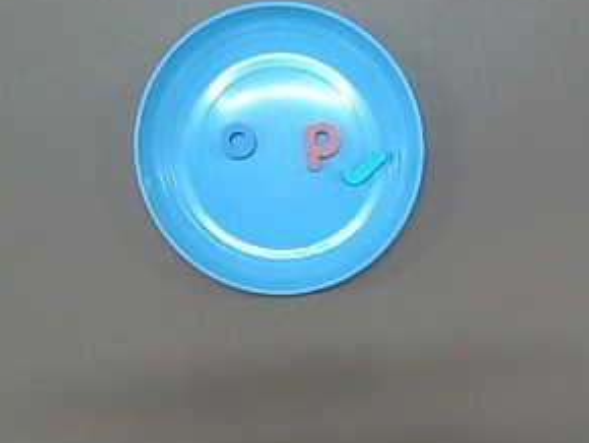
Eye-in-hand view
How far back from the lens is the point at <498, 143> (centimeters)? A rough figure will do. 57
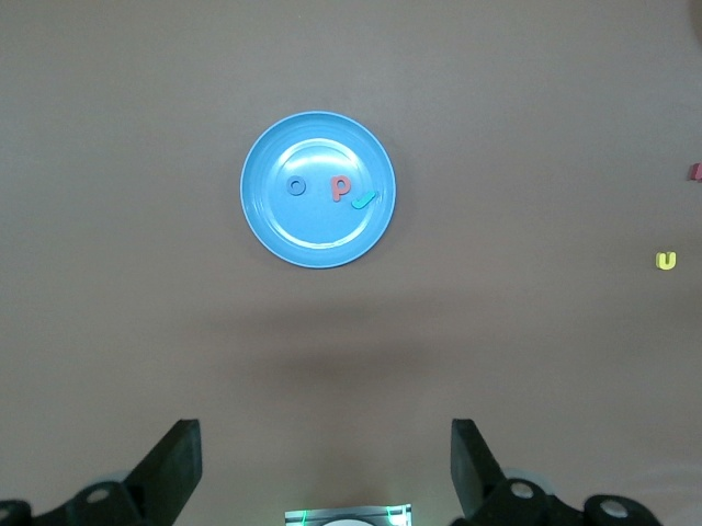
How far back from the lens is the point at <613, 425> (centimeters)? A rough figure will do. 64
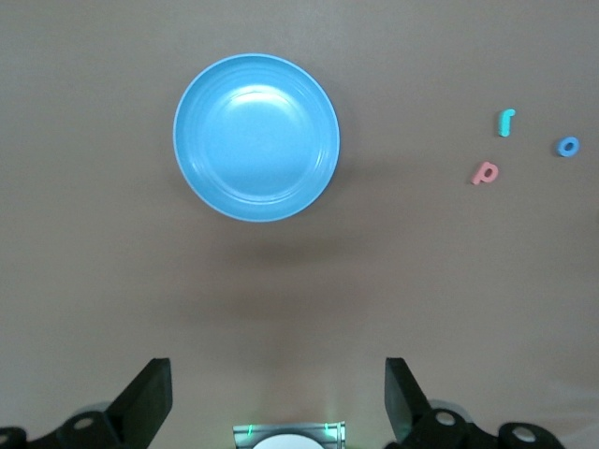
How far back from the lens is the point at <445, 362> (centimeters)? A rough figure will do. 58
